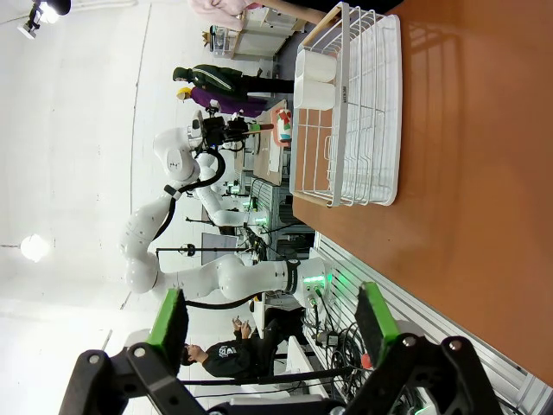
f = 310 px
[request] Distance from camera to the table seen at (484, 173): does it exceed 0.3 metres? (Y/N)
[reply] Y
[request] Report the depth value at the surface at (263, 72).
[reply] 391.1 centimetres
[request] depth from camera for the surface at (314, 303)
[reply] 112.9 centimetres
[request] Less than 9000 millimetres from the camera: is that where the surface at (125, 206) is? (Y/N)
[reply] Y
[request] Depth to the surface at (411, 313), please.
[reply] 65.2 centimetres
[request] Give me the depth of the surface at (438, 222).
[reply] 49.1 centimetres
